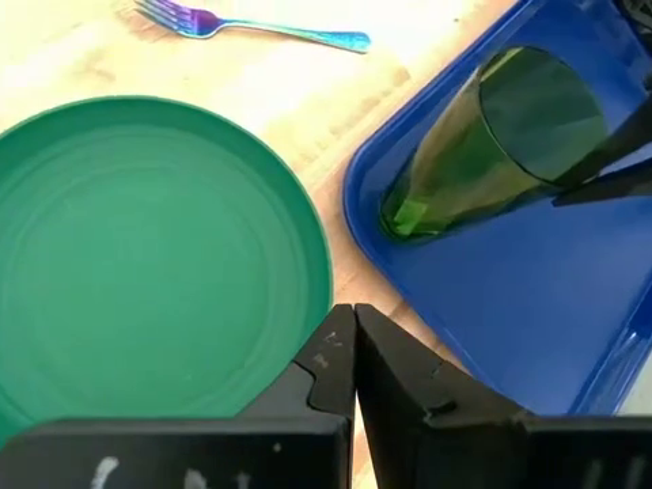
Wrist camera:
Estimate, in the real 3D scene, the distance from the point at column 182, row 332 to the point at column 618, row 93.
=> The actual distance between the point at column 182, row 332 and the point at column 618, row 93 is close to 554 mm.
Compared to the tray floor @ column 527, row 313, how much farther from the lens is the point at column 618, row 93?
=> With the tray floor @ column 527, row 313 set to zero depth, the point at column 618, row 93 sits at 97 mm.
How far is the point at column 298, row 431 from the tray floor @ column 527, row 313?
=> Measured point to point, the point at column 298, row 431 and the tray floor @ column 527, row 313 are 445 mm apart.
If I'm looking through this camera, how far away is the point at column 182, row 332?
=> The point at column 182, row 332 sits 310 mm from the camera.
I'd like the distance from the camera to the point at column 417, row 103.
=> In this image, the depth of the point at column 417, row 103 is roughly 394 mm.
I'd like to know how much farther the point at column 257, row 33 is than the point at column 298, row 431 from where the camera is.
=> Depth-wise, the point at column 257, row 33 exceeds the point at column 298, row 431 by 336 mm.
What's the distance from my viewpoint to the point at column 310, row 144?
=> From the viewpoint of this photo, the point at column 310, row 144 is 372 mm away.
